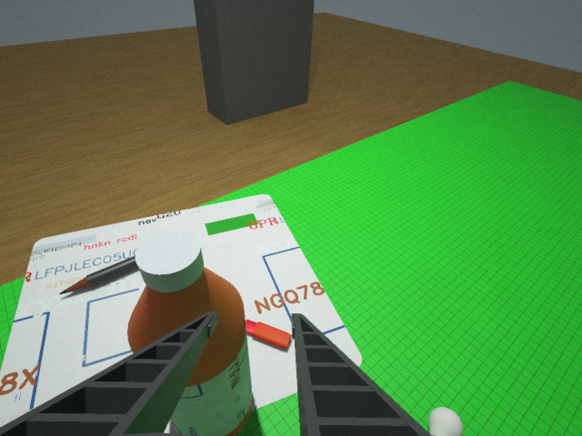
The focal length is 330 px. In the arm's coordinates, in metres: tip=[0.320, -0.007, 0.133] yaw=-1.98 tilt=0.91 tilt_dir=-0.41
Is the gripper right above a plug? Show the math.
Plug: pixel (268, 334)
Spot straight below the gripper: (261, 430)
Error right in the picture ~ 0.001 m
Error up in the picture ~ 0.078 m
Picture right, in the arm's axes = (cos(yaw), sin(yaw)) = (cos(-1.98), sin(-1.98)) = (-0.398, -0.917)
Picture up, in the arm's axes = (-sin(yaw), cos(yaw)) = (0.917, -0.398)
Move = error right * picture right + error up * picture up = 0.001 * (-0.398, -0.917) + 0.078 * (0.917, -0.398) = (0.071, -0.032) m
New position = tip + move = (0.320, -0.007) + (0.071, -0.032) = (0.391, -0.039) m
Distance to move = sqrt(0.071**2 + (-0.032)**2) = 0.078 m
Lined up (within 0.02 m)? 0.078 >= 0.02, so no
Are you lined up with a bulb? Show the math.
Bulb: pixel (445, 422)
Spot straight below the gripper: (261, 430)
Error right in the picture ~ 0.139 m
Error up in the picture ~ 0.000 m
Picture right, in the arm's axes = (cos(yaw), sin(yaw)) = (cos(-1.98), sin(-1.98)) = (-0.398, -0.917)
Picture up, in the arm's axes = (-sin(yaw), cos(yaw)) = (0.917, -0.398)
Move = error right * picture right + error up * picture up = 0.139 * (-0.398, -0.917) + 0.000 * (0.917, -0.398) = (-0.055, -0.127) m
New position = tip + move = (0.320, -0.007) + (-0.055, -0.127) = (0.265, -0.134) m
Distance to move = sqrt((-0.055)**2 + (-0.127)**2) = 0.138 m
Lined up (within 0.02 m)? 0.138 >= 0.02, so no
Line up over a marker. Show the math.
Marker: pixel (104, 275)
Spot straight below the gripper: (261, 430)
Error right in the picture ~ -0.182 m
Error up in the picture ~ 0.142 m
Picture right, in the arm's axes = (cos(yaw), sin(yaw)) = (cos(-1.98), sin(-1.98)) = (-0.398, -0.917)
Picture up, in the arm's axes = (-sin(yaw), cos(yaw)) = (0.917, -0.398)
Move = error right * picture right + error up * picture up = -0.182 * (-0.398, -0.917) + 0.142 * (0.917, -0.398) = (0.203, 0.110) m
New position = tip + move = (0.320, -0.007) + (0.203, 0.110) = (0.523, 0.103) m
Distance to move = sqrt(0.203**2 + 0.110**2) = 0.231 m
Lined up already (within 0.02 m)? 0.231 >= 0.02, so no
